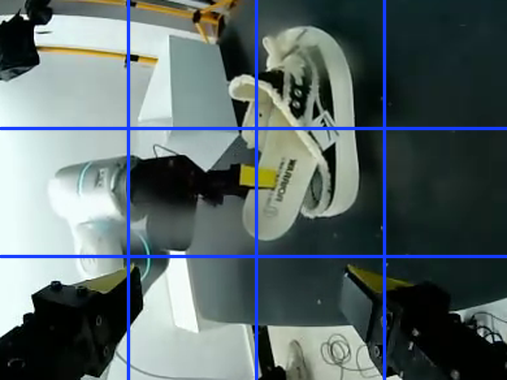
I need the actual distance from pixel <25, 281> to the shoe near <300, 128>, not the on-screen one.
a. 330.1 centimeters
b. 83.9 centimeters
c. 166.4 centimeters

c.

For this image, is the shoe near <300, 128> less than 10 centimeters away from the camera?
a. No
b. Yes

a.

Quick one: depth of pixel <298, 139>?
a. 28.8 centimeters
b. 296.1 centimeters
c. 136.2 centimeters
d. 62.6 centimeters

a.

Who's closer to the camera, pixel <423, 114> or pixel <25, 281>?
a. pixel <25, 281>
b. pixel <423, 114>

b.

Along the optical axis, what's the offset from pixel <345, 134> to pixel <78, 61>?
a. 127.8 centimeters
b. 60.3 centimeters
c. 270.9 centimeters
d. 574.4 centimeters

a.

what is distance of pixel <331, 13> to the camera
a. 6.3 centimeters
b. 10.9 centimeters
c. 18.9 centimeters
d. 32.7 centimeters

d.

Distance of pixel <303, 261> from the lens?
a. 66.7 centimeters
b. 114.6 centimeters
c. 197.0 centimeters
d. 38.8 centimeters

d.

